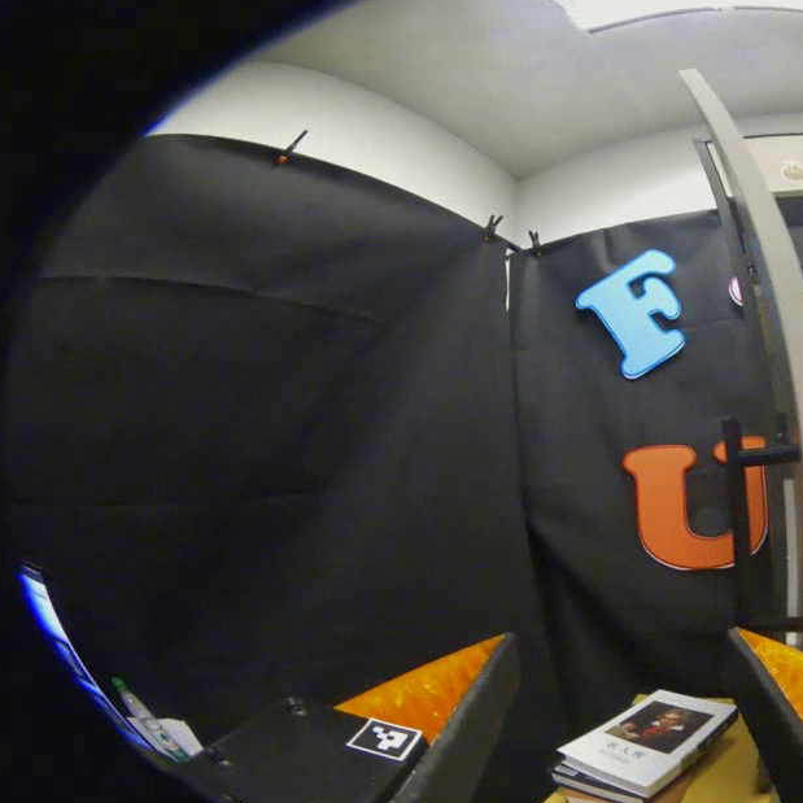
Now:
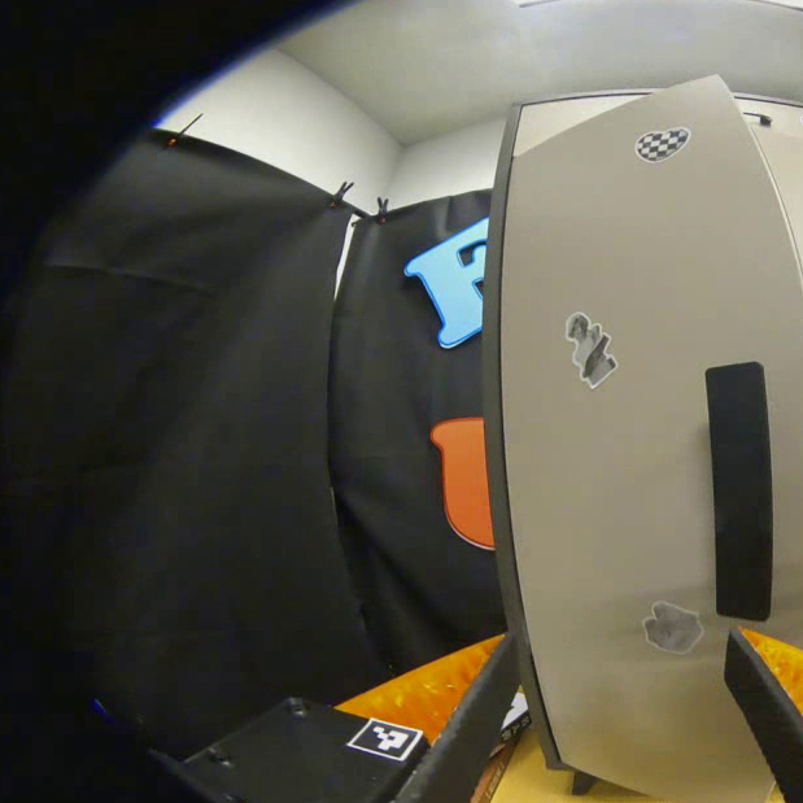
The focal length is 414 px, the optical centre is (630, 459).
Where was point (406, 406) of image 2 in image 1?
[596, 435]
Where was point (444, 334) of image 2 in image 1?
[627, 365]
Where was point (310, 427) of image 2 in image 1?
[499, 456]
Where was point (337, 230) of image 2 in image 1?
[497, 263]
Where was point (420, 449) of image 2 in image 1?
[613, 476]
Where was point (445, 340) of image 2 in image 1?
[629, 371]
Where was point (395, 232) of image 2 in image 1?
[554, 265]
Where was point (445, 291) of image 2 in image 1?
[622, 322]
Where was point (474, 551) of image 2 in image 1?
[669, 574]
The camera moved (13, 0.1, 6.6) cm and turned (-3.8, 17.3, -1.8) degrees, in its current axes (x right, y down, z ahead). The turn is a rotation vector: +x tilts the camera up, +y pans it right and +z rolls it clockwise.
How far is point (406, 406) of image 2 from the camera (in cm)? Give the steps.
Same point in image 1: (596, 435)
Lens distortion: too large to triangulate
Estimated depth ≈ 76.1 cm
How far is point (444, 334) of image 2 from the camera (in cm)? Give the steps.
Same point in image 1: (627, 365)
Lens distortion: too large to triangulate
Estimated depth ≈ 77.2 cm
